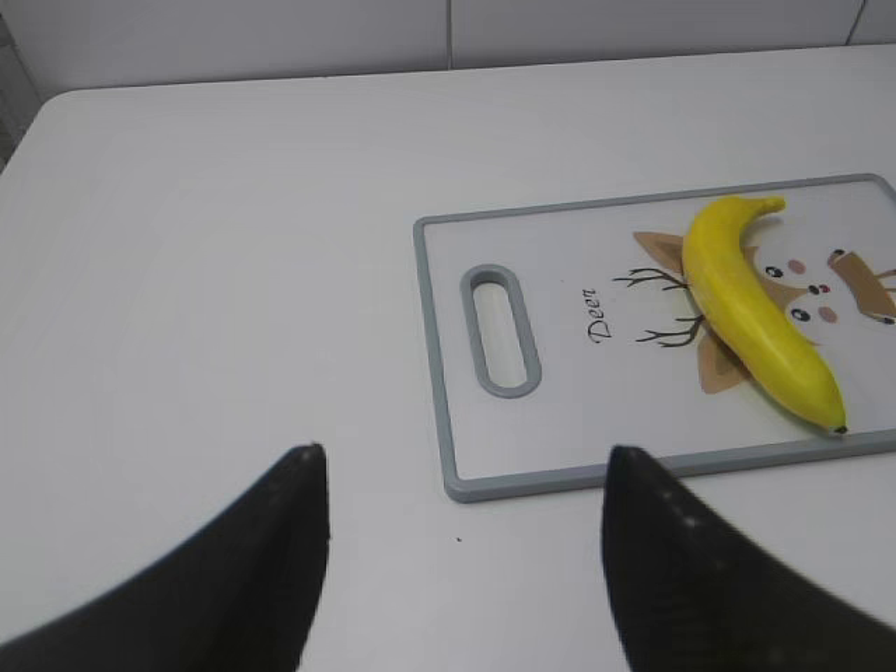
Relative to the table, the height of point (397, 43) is 2 cm.
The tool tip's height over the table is 23 cm.
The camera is 34 cm above the table.
